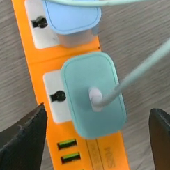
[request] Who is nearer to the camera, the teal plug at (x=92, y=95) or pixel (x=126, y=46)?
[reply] the teal plug at (x=92, y=95)
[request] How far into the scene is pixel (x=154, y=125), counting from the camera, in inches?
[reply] 5.3 inches
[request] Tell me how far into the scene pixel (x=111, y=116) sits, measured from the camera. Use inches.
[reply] 5.4 inches
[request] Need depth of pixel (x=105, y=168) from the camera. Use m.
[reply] 0.181 metres
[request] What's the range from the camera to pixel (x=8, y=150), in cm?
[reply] 9.1 centimetres
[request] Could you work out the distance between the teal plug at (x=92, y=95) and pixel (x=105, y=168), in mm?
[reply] 70 millimetres
